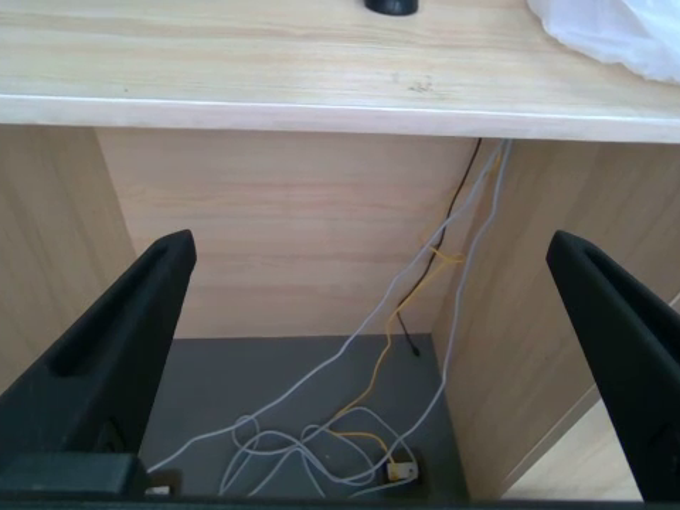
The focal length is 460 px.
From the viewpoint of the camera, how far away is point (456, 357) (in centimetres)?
110.6

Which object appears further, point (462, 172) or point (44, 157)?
point (462, 172)

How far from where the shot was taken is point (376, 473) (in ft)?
3.437

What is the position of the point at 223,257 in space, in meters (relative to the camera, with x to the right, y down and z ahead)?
(-0.263, 0.006, 1.039)

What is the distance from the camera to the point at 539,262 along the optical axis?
76.7cm

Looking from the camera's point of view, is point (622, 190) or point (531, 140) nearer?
point (622, 190)

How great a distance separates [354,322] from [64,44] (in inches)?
39.30

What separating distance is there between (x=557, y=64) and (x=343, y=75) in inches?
7.19

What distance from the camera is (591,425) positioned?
27.06 inches

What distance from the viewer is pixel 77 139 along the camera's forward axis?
74.3 cm

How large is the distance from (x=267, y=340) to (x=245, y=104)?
984mm

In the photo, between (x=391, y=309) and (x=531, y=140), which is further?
(x=391, y=309)

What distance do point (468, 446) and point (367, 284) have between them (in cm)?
43.6

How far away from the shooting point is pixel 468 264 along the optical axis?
3.378 feet

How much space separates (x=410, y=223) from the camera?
100.2 cm

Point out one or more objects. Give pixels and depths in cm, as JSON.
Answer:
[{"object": "counter", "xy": [172, 57], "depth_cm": 33.9}]

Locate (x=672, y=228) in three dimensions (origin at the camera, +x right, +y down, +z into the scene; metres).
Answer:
(0.363, -0.028, 0.510)

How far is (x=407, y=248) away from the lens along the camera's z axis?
106.0cm
